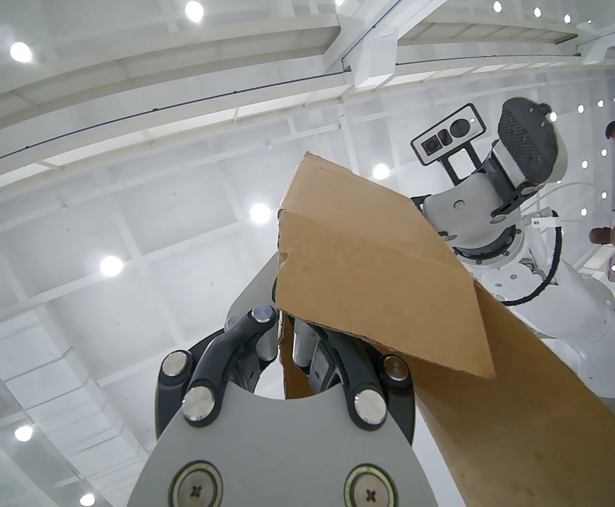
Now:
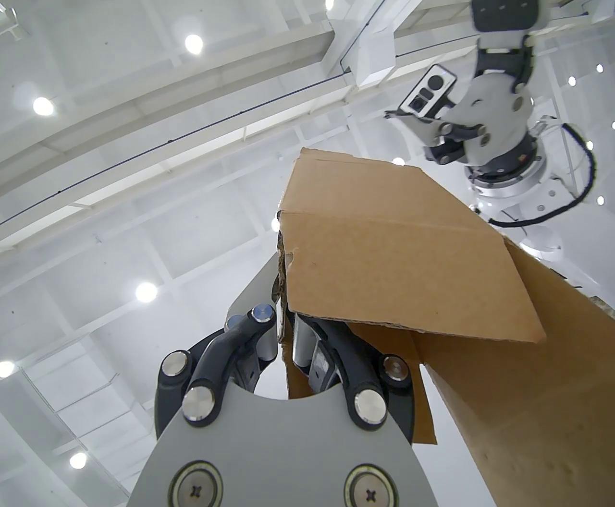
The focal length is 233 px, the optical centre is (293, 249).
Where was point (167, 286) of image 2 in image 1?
[134, 262]
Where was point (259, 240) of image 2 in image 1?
[238, 227]
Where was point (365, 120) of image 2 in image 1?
[357, 122]
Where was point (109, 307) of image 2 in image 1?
[69, 277]
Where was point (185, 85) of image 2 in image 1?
[179, 53]
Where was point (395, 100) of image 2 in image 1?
[388, 107]
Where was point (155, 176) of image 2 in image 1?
[134, 145]
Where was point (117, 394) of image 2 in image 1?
[70, 368]
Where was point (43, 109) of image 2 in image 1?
[20, 55]
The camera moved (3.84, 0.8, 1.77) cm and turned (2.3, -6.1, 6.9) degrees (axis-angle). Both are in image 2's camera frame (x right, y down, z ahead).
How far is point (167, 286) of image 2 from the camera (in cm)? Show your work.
Match in image 1: (134, 262)
Lens distortion: small
Corrected for the turn = (134, 262) rotated by (-2.3, 6.1, -6.9) degrees = (170, 287)
Disparity in x = 170 − 167 = 3 px, too small to triangulate
Estimated depth ≈ 353.5 cm
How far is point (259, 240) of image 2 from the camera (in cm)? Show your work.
Match in image 1: (238, 227)
Lens distortion: small
Corrected for the turn = (238, 227) rotated by (-2.3, 6.1, -6.9) degrees = (262, 242)
Disparity in x = 262 − 259 = 3 px, too small to triangulate
Estimated depth ≈ 373.3 cm
